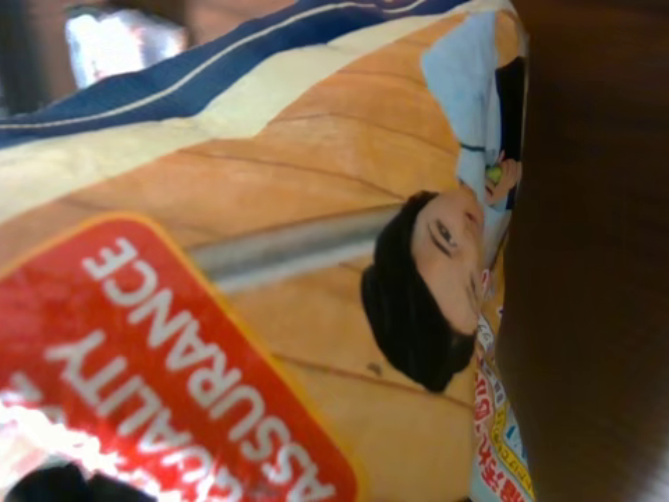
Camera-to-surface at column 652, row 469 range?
11.9 centimeters

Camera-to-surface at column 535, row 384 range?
13.7 centimeters

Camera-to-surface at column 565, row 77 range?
10.4 centimeters

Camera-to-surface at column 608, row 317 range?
11.5 centimeters

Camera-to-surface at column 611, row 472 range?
12.9 centimeters

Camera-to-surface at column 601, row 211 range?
10.8 centimeters

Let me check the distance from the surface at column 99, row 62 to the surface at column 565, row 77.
21.8 centimeters

